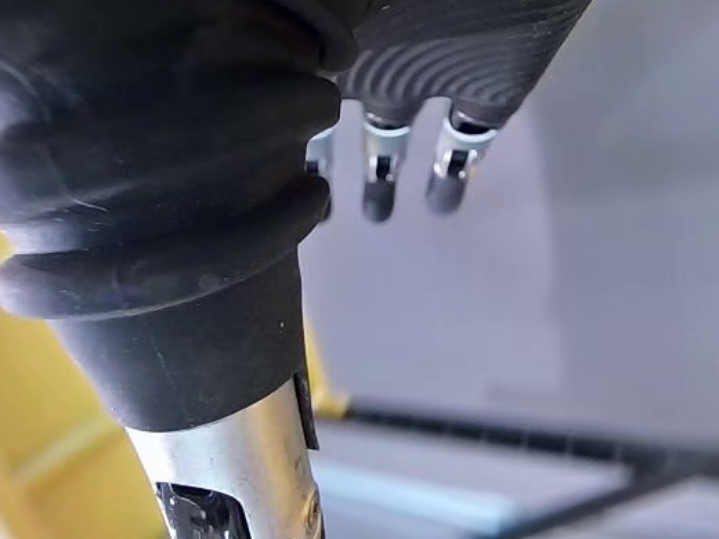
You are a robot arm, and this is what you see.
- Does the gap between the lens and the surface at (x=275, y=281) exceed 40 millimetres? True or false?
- True.
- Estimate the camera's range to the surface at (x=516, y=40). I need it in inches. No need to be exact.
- About 3 inches from the camera.
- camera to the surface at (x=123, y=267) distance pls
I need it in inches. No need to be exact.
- About 2 inches.
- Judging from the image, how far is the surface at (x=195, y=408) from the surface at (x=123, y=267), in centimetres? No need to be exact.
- 3 centimetres or so.
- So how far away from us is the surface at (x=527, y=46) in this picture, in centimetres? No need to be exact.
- Around 8 centimetres.
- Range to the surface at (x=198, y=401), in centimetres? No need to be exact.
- Around 8 centimetres.
